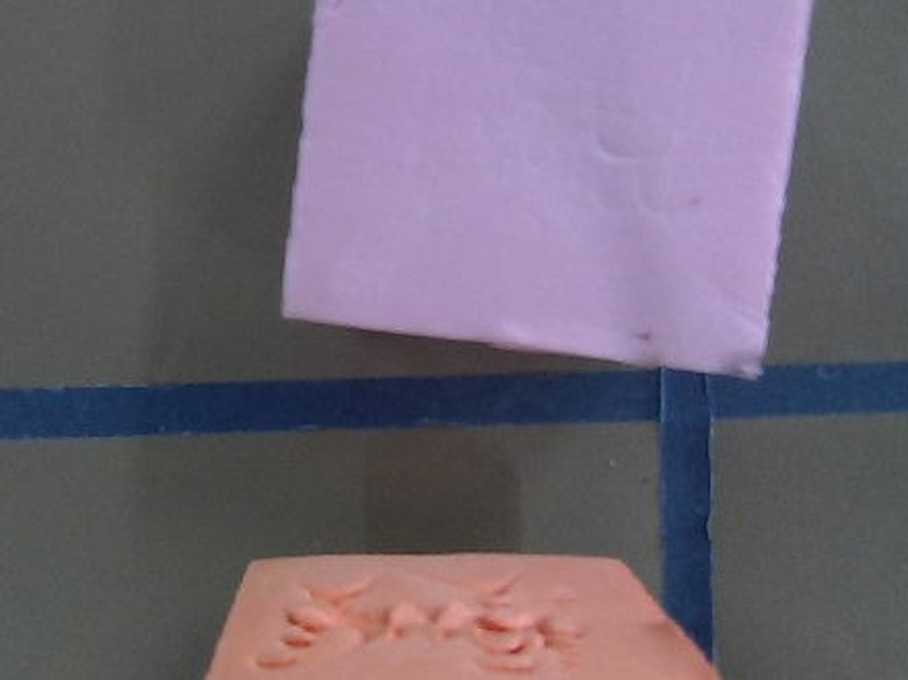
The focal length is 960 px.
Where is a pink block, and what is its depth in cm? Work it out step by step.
Pixel: (559, 60)
Endpoints: (308, 84), (791, 141)
Size in pixels = sqrt((791 - 308)^2 + (141 - 84)^2) = 486 px
True size ≈ 6.1 cm
Depth = focal length * true size / size in pixels = 960 * 6.1 / 486 = 12.0 cm
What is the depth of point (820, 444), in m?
0.18
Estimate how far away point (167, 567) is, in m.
0.18
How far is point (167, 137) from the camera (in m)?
0.18
